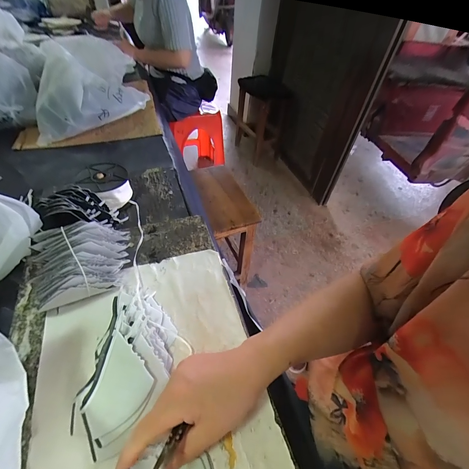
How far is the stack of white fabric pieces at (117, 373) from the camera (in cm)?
31.5
